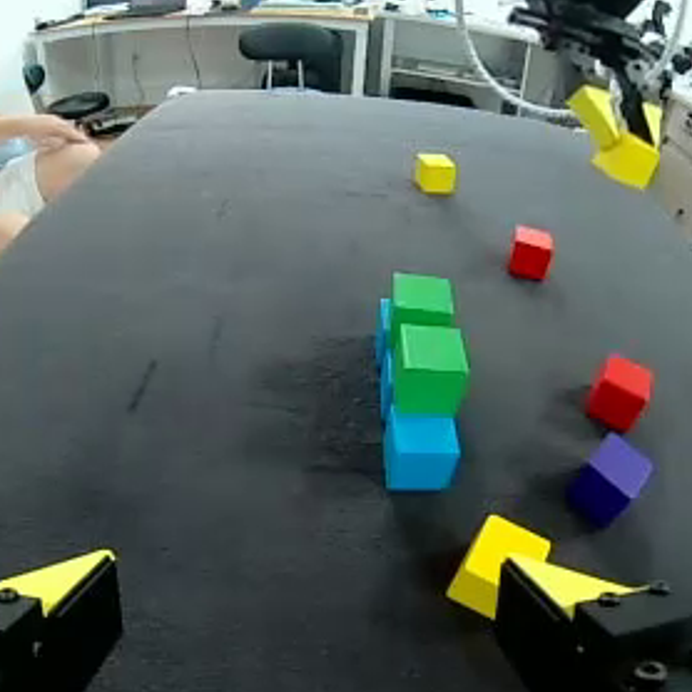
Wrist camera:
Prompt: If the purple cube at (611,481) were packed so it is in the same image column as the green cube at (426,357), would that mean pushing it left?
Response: yes

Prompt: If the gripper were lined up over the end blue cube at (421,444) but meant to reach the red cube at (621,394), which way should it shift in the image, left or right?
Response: right

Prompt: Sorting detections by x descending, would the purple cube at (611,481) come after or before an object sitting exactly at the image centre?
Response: before

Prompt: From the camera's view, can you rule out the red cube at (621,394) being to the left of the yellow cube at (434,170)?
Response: yes

